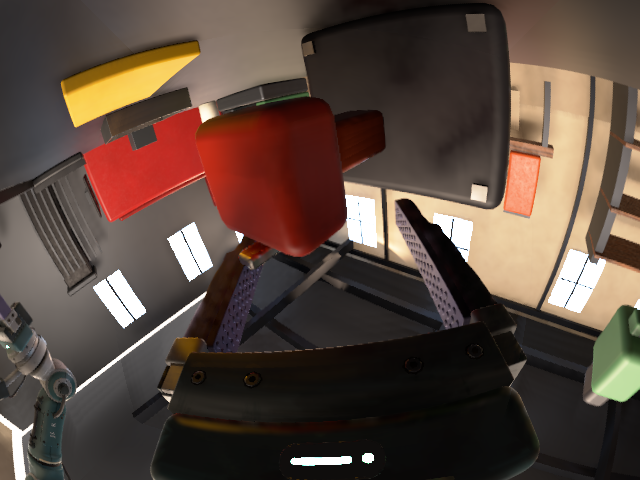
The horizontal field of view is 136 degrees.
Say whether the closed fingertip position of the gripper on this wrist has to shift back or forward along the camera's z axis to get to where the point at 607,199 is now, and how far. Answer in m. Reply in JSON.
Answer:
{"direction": "forward", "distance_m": 1.284}

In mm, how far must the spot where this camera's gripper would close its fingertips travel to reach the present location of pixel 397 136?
72

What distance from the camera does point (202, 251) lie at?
473.9 cm

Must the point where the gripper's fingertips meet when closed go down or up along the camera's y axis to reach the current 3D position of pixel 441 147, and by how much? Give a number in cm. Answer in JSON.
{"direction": "up", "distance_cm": 4.5}

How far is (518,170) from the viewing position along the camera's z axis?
2.133 m

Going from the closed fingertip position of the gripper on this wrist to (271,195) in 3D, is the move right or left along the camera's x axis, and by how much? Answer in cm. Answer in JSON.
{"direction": "left", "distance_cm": 2.1}

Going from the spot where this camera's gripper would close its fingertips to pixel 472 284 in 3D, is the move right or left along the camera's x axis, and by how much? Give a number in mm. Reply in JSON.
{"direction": "right", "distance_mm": 47}

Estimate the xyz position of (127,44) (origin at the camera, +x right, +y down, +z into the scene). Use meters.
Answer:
(-0.086, -0.087, 0.076)

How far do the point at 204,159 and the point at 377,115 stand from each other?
3.42 inches

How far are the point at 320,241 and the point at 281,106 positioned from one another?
46 millimetres

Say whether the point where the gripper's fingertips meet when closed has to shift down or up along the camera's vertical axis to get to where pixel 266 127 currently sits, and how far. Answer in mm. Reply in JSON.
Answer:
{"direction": "up", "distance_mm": 18}

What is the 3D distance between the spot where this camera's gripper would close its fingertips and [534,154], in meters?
2.907

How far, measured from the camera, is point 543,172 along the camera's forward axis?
239.1 centimetres

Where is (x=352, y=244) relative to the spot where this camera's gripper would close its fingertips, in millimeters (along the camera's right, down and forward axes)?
(639, 101, 5161)

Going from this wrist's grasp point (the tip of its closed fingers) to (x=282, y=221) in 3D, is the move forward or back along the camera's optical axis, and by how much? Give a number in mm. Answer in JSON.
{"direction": "back", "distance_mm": 86}

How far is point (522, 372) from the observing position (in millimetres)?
2690

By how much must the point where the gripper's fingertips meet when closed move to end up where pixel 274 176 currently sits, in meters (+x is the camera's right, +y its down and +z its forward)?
(-0.020, -0.006, -0.094)

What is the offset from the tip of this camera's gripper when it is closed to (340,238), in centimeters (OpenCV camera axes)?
(42.1, -1.9, 545.2)

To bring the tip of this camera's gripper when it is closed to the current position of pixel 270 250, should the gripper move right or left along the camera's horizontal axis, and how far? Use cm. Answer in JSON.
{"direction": "left", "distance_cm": 2.6}

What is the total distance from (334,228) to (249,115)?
0.048 meters
